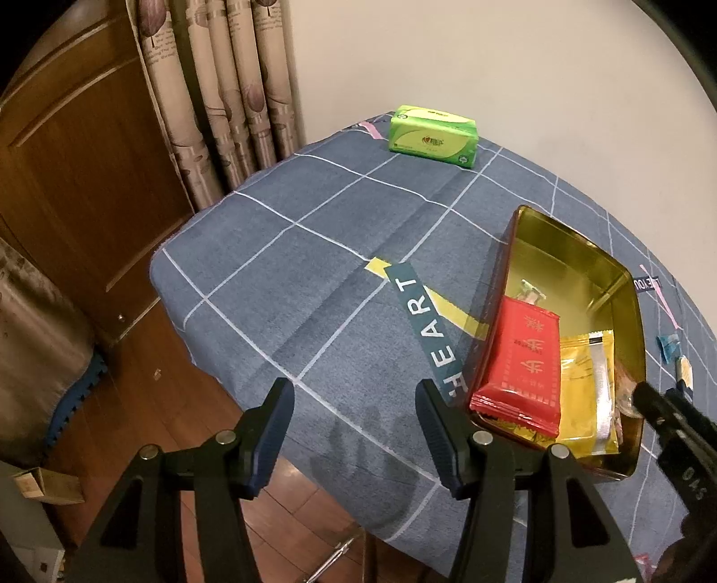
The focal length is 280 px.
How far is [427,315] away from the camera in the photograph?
0.737ft

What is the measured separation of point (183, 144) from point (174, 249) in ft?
1.507

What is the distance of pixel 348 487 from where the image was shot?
0.159 meters

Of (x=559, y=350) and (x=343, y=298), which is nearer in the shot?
(x=559, y=350)

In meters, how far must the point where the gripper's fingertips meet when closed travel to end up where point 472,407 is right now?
0.070

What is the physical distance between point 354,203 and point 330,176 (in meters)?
0.072

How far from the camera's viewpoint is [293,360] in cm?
20.5

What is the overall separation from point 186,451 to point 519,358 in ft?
0.577

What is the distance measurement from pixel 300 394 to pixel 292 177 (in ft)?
0.946

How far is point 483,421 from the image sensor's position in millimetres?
135

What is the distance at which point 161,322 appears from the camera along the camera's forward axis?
0.811 metres

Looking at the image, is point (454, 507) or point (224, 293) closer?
point (454, 507)

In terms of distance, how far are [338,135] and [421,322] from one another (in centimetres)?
37.9

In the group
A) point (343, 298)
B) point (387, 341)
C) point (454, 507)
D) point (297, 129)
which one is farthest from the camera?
point (297, 129)

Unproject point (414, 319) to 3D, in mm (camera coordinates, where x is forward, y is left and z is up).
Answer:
(222, -50, -9)

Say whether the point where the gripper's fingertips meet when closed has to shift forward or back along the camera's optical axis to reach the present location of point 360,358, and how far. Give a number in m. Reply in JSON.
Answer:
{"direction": "forward", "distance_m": 0.075}

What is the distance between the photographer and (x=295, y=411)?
184mm

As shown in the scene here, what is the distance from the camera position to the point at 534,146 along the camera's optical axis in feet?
1.236

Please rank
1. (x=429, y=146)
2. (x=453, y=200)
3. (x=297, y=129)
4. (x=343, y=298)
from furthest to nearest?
(x=297, y=129) → (x=429, y=146) → (x=453, y=200) → (x=343, y=298)

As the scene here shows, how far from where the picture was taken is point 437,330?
8.59 inches

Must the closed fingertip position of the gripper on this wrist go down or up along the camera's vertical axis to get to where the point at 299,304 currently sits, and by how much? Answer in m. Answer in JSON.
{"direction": "up", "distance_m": 0.039}

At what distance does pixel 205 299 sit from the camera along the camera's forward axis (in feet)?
0.777

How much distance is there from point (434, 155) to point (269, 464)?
429 mm

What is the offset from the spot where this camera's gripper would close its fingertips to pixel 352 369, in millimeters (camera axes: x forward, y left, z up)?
(70, 0, -9)

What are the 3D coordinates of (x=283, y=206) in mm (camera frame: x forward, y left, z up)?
(305, 83, 123)

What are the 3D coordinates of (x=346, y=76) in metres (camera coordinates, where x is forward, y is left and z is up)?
(0.516, 0.018, 0.590)

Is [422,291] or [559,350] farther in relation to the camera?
[422,291]
